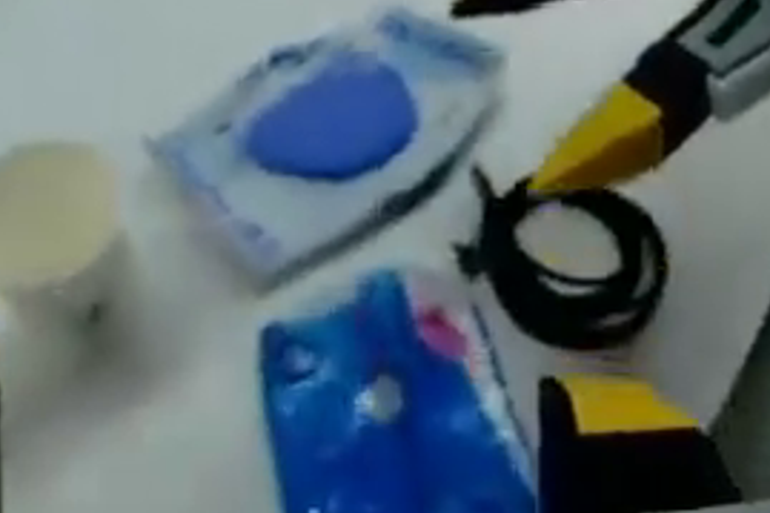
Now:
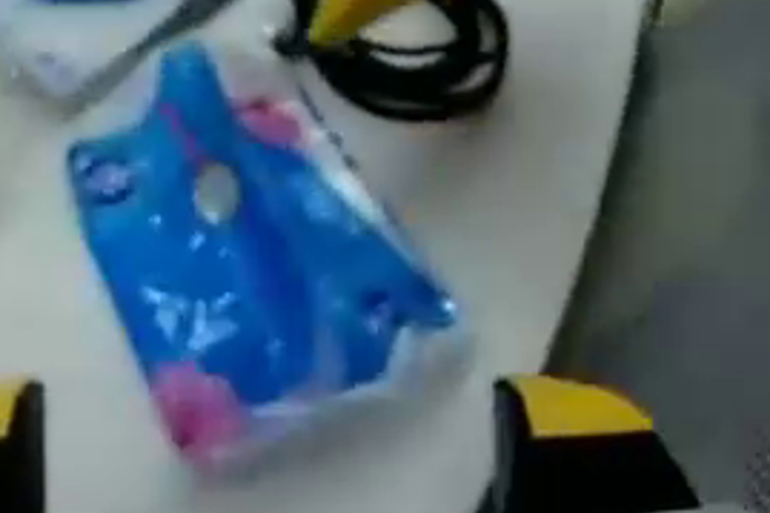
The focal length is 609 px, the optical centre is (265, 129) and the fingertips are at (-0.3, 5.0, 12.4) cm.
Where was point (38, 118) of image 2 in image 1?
[236, 286]
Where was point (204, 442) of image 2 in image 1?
out of view
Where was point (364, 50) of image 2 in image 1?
[534, 272]
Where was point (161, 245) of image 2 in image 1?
[330, 428]
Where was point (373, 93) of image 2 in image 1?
[534, 315]
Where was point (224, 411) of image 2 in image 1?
out of view
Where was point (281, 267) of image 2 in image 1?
[421, 469]
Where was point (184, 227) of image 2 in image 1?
[351, 418]
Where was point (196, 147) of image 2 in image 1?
[376, 357]
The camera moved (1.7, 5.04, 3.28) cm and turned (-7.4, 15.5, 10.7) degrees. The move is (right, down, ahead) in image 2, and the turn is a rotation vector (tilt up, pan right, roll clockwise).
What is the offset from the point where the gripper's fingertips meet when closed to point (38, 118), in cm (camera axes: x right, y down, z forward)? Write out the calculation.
In image 1: (236, 286)
Lens distortion: small
Corrected for the turn = (236, 286) rotated by (7.4, -15.5, -10.7) degrees = (92, 228)
Disparity in y = 228 − 118 = 110 px
Pixels from centre = 228 − 129 = 99 px
Depth = (focal length × move down − pixels from centre × move ahead) ÷ disparity = (609 × 5.04 − 99 × 3.28) ÷ 110 = (3069.36 − 324.72) ÷ 110 = 2744.64 ÷ 110 = 25.0 cm
Right of the camera ≈ -9.8 cm
Down from the camera ≈ -0.5 cm
From the fingertips = (right, down, depth) − fingertips = (-9.8, -0.5, 25.0) − (-0.3, 5.0, 12.4) = (-9.5, -5.5, 12.6) cm
Between the fingers? no
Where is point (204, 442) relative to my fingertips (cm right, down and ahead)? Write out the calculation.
In image 1: out of view, so can't triangulate
Estimated depth ≈ 16.1 cm
Right of the camera ≈ -1.8 cm
Down from the camera ≈ 9.2 cm
From the fingertips = (right, down, depth) − fingertips = (-1.8, 9.2, 16.1) − (-0.3, 5.0, 12.4) = (-1.5, 4.2, 3.7) cm
Between the fingers? no
